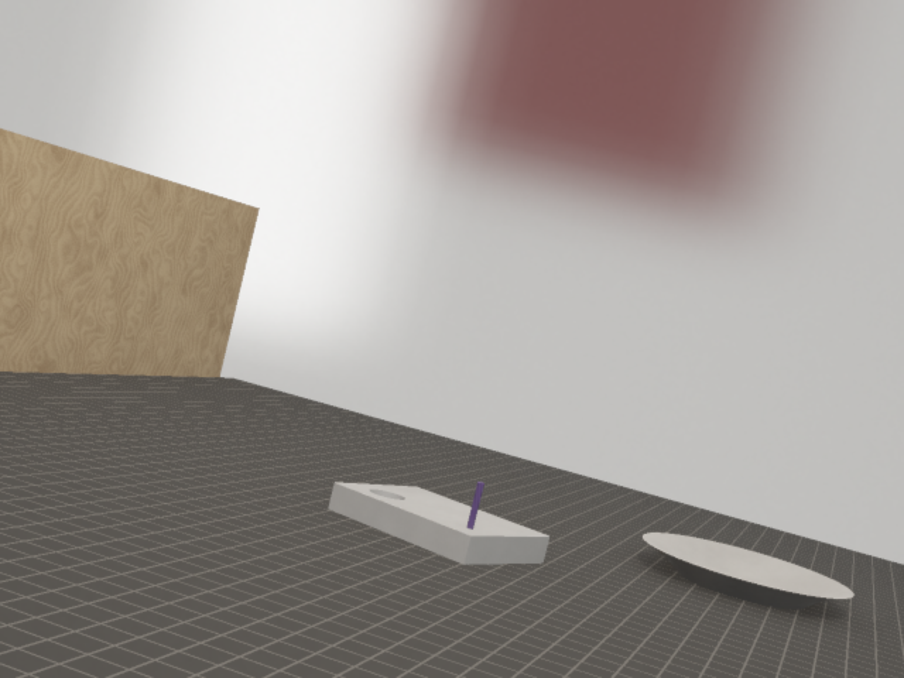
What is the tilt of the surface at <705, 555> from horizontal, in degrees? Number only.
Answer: 25
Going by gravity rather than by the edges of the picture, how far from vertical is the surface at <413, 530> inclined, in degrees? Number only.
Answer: 0
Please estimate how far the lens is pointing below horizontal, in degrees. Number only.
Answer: 2
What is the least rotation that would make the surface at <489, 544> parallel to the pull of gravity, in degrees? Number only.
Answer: 0
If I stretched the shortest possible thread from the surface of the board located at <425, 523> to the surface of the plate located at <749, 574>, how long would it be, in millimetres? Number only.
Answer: 105
